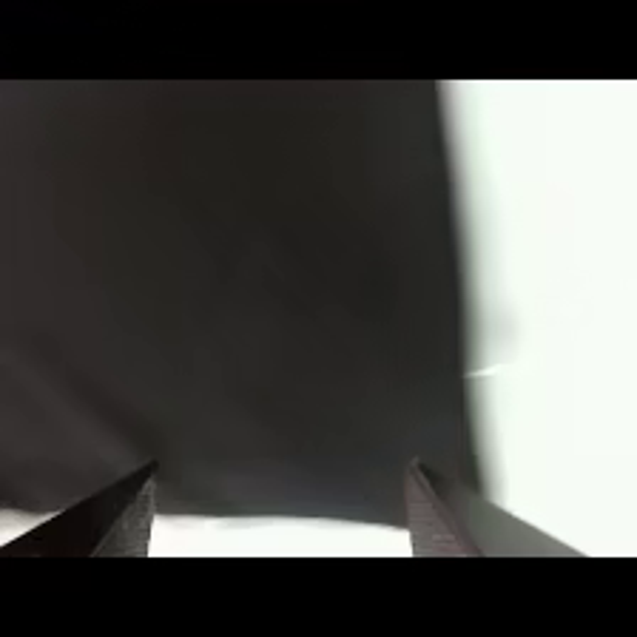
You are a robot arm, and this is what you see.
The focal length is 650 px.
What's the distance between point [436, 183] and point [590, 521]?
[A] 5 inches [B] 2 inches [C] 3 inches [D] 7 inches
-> [A]
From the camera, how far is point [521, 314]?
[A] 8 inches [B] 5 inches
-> [A]
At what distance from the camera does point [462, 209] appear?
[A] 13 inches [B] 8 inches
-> [B]
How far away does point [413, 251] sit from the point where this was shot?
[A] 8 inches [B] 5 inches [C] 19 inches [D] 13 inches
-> [A]
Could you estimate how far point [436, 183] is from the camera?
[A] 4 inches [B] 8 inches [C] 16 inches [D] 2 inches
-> [B]
